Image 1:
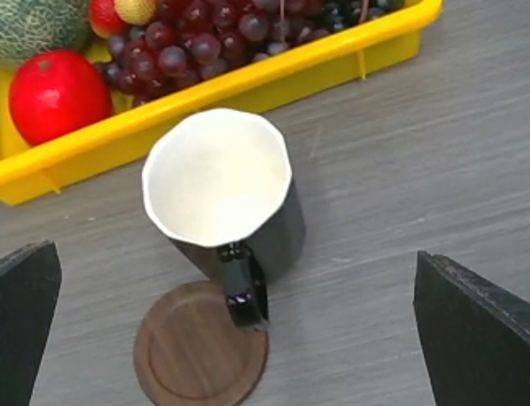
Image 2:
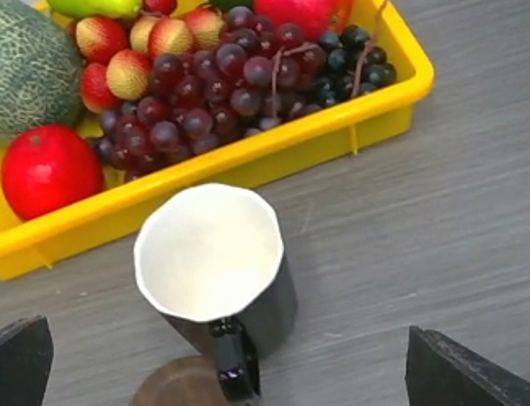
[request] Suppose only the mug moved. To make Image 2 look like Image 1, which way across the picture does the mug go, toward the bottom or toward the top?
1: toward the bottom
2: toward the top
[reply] 2
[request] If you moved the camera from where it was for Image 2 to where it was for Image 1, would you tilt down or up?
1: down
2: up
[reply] 1
